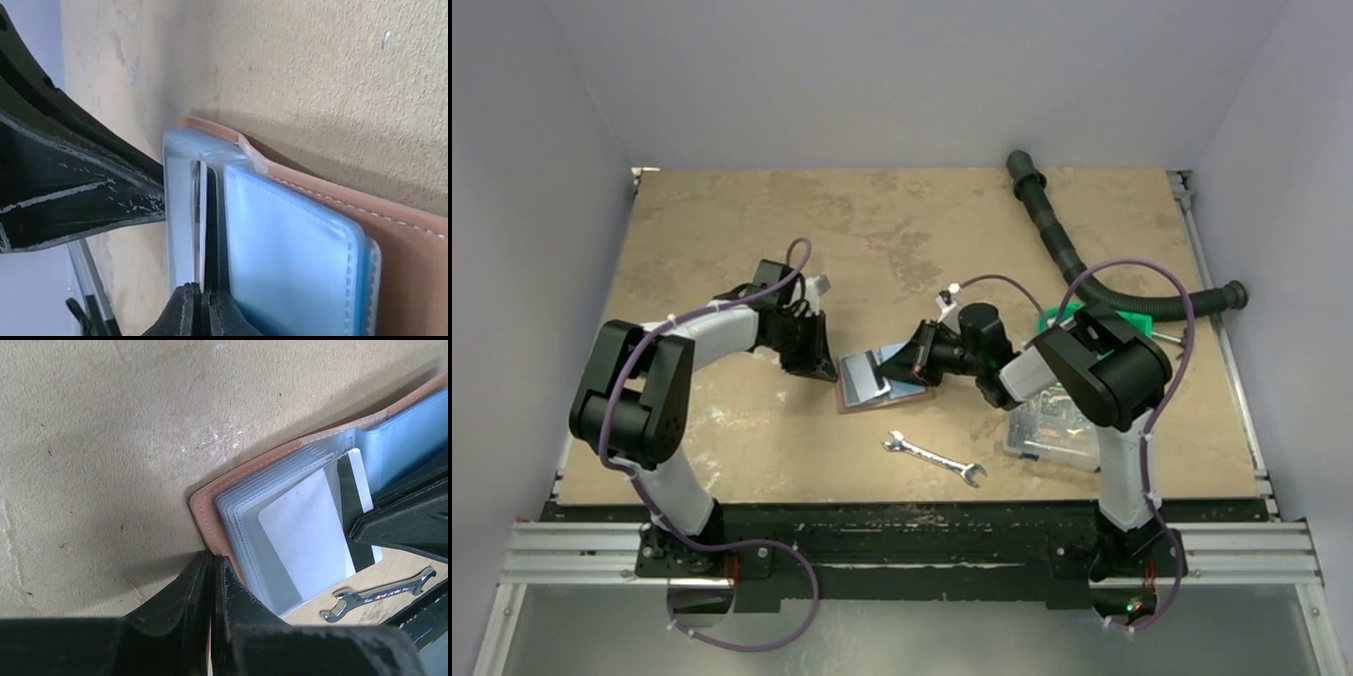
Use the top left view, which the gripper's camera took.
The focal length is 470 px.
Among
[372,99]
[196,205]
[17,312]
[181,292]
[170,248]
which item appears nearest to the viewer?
[372,99]

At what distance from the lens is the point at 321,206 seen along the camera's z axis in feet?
0.328

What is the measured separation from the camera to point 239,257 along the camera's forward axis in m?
0.128

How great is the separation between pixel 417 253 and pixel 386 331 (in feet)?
0.062

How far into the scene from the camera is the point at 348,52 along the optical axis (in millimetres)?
114

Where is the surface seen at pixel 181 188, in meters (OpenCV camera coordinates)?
(-0.016, 0.008, 0.172)

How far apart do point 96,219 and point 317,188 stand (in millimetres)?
132

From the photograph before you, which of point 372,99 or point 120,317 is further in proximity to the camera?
point 120,317

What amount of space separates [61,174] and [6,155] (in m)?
0.025

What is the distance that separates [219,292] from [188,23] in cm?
12.1

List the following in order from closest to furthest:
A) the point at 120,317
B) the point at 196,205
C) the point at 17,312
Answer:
1. the point at 196,205
2. the point at 120,317
3. the point at 17,312

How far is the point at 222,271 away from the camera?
137 millimetres

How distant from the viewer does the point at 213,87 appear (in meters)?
0.185

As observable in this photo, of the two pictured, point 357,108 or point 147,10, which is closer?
point 357,108

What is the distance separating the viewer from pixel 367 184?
0.111 m

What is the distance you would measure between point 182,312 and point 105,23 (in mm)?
284

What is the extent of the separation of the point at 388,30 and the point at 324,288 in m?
0.056

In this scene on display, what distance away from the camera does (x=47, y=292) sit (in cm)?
73.4

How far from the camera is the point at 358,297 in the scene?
3.45 inches

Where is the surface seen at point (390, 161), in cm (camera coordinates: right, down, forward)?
(3.7, -0.1, 10.4)

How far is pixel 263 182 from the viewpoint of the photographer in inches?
4.59

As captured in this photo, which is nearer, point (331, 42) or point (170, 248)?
point (331, 42)

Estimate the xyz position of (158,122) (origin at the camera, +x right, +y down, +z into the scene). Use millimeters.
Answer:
(-36, -25, 254)
